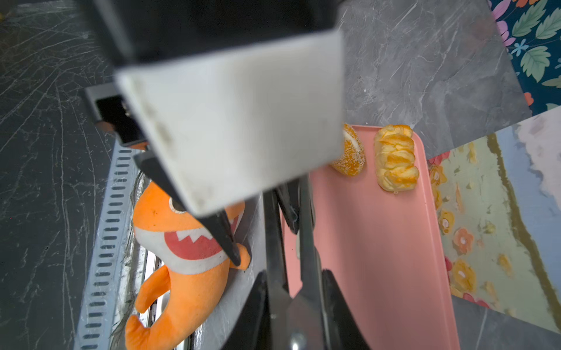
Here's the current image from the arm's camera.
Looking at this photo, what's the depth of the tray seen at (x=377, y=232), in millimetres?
330 millimetres.
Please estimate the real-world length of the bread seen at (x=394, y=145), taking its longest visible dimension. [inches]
4.3 inches.
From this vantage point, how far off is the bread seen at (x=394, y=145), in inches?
13.0 inches.
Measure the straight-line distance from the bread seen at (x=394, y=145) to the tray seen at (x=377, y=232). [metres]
0.140 metres.
